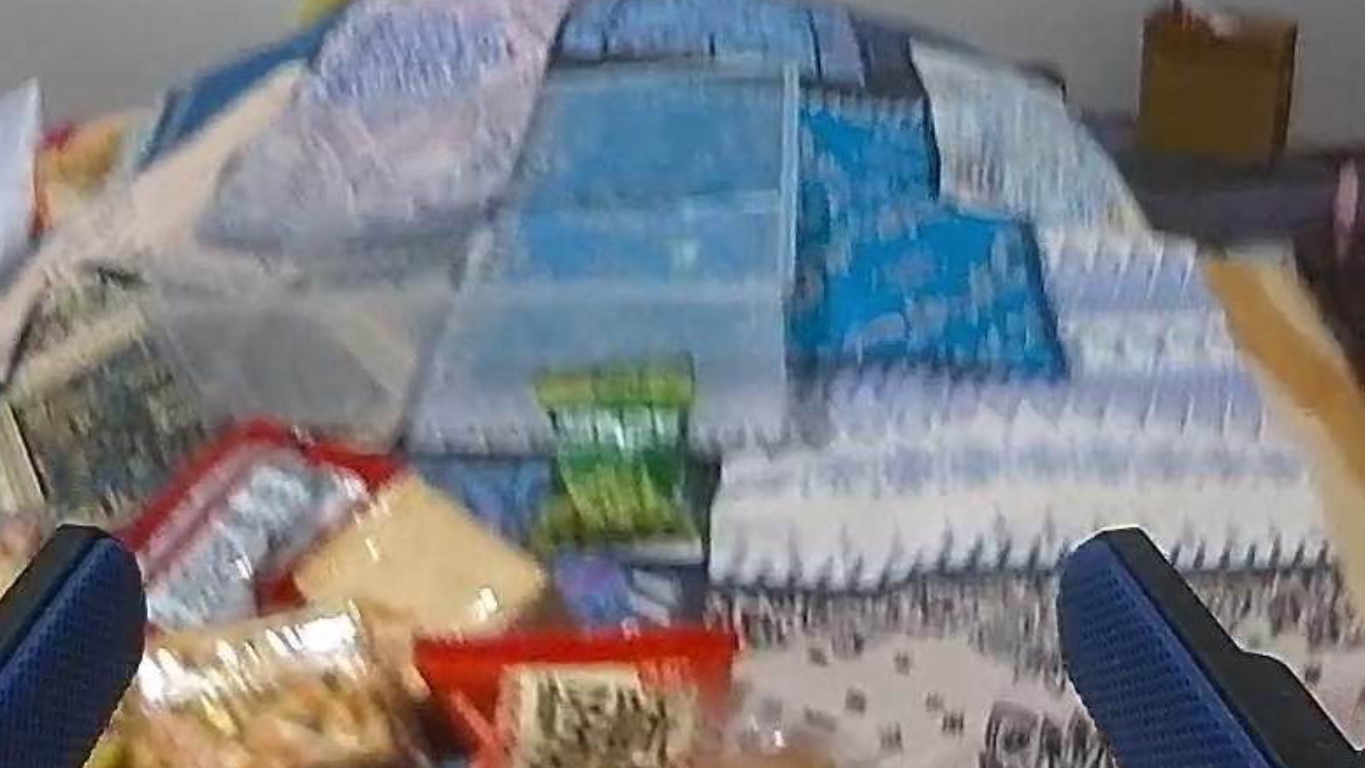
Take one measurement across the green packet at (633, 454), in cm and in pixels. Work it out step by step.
True size ≈ 4.5 cm
Endpoints: (553, 457), (688, 452)
Apparent size = √((688 - 553)² + (457 - 452)²) = 135 px
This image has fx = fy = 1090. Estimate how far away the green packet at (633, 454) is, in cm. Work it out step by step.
Distance from the camera = focal length × true size / apparent size = 1090 × 4.5 / 135 = 36.3 cm
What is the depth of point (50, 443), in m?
0.471
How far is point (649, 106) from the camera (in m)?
0.613
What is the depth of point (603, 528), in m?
0.341
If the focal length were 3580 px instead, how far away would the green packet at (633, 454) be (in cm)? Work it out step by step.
Distance from the camera = focal length × true size / apparent size = 3580 × 4.5 / 135 = 119.3 cm
